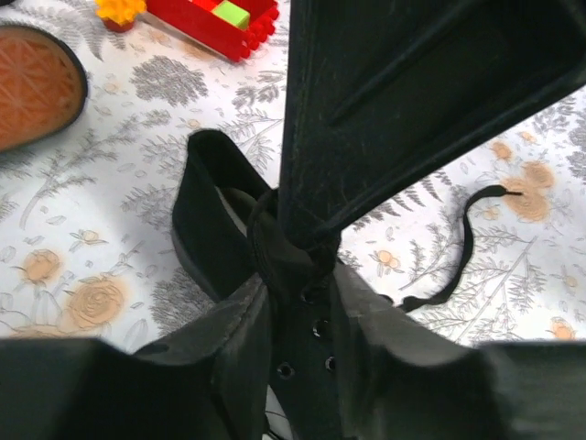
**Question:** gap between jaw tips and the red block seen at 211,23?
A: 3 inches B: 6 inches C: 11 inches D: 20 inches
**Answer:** C

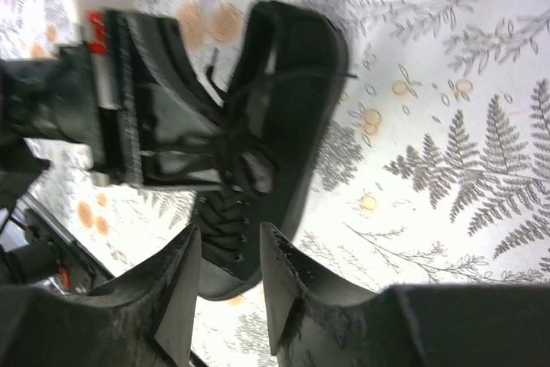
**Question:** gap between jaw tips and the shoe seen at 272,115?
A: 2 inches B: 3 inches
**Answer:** B

